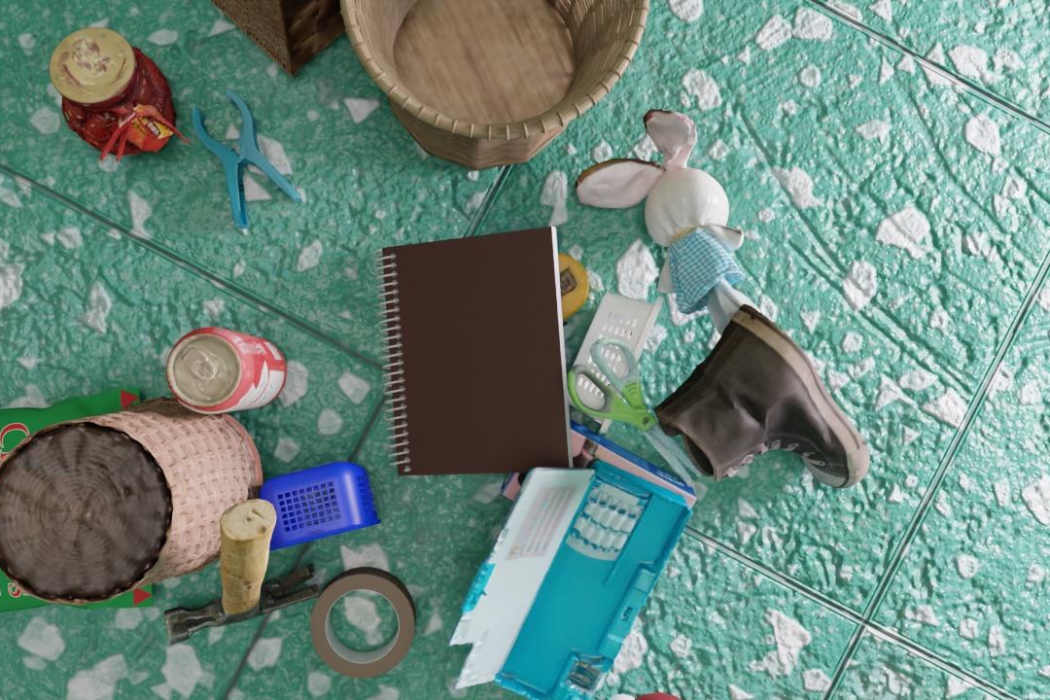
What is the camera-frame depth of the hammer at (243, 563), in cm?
67.4
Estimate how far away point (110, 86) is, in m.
0.725
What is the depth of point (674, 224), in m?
0.735
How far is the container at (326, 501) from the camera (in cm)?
77.4
